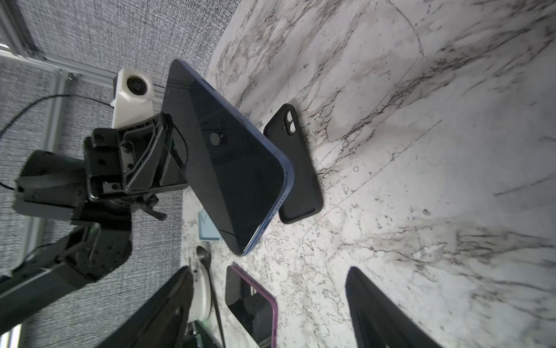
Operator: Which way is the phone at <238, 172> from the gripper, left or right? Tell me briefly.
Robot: The phone at <238, 172>? left.
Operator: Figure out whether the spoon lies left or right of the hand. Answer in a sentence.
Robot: I'm going with left.
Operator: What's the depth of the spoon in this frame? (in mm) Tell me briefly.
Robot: Depth: 482 mm.
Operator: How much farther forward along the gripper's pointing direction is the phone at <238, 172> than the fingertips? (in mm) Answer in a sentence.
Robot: That'd be 41 mm.
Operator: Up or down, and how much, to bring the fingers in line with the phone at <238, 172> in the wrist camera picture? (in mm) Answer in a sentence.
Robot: Moving 33 mm up aligns it.
